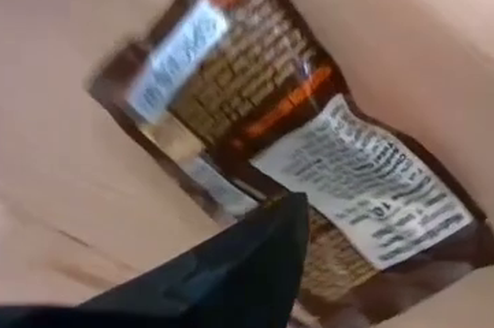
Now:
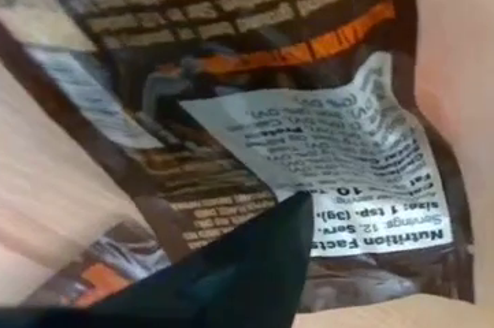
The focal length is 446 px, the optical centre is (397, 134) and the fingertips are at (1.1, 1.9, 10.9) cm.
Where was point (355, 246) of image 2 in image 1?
[409, 249]
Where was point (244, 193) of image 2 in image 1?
[321, 234]
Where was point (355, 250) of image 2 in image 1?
[411, 252]
